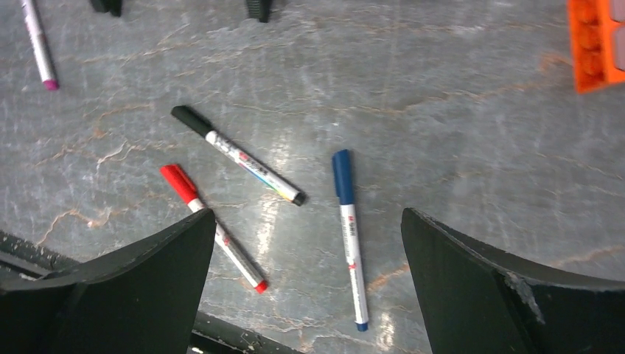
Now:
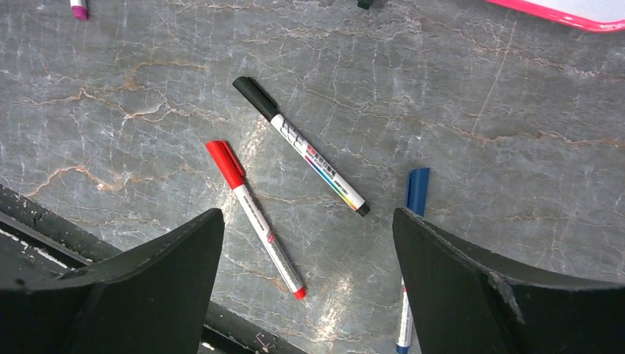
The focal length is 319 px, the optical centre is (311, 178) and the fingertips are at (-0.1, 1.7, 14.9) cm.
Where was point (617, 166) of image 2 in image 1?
[527, 109]
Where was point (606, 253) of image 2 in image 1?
[539, 196]
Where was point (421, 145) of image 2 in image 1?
[339, 130]
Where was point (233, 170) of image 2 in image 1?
[185, 188]
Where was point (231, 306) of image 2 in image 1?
[209, 310]
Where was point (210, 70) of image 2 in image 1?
[154, 107]
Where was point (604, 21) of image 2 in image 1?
out of view
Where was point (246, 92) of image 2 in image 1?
[183, 118]
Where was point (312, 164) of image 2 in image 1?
[245, 168]
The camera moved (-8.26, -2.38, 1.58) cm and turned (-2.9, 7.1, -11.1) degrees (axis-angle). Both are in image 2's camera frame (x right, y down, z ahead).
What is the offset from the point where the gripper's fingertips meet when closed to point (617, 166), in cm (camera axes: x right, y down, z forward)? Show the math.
Match in image 1: (527, 109)
Lens distortion: small
Corrected for the turn = (527, 109) rotated by (2.9, -7.1, 11.1) degrees = (485, 134)
Disparity in x = 485 - 617 = -132 px
Pixels from centre = 485 - 311 = 174 px
Depth = (focal length · move right - pixels from centre · move ahead) / disparity = (319 · (-8.26) - 174 · 1.58) / (-132) = (-2634.94 - 274.92) / (-132) = -2909.86 / (-132) = 22.0 cm
Right of the camera ≈ 21.3 cm
Down from the camera ≈ -0.8 cm
From the fingertips = (right, down, depth) - fingertips = (21.3, -0.8, 22.0) - (-0.1, 1.7, 14.9) = (21.4, -2.5, 7.1) cm
Between the fingers? no
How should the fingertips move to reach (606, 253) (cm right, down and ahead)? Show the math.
Match in image 1: (539, 196)
Lens distortion: small
Corrected for the turn = (539, 196) rotated by (2.9, -7.1, 11.1) degrees = (478, 216)
Disparity in x = 478 - 606 = -128 px
Pixels from centre = 478 - 311 = 167 px
Depth = (focal length · move right - pixels from centre · move ahead) / disparity = (319 · (-8.26) - 167 · 1.58) / (-128) = (-2634.94 - 263.86) / (-128) = -2898.8 / (-128) = 22.6 cm
Right of the camera ≈ 21.1 cm
Down from the camera ≈ 5.4 cm
From the fingertips = (right, down, depth) - fingertips = (21.1, 5.4, 22.6) - (-0.1, 1.7, 14.9) = (21.2, 3.7, 7.7) cm
Between the fingers? no
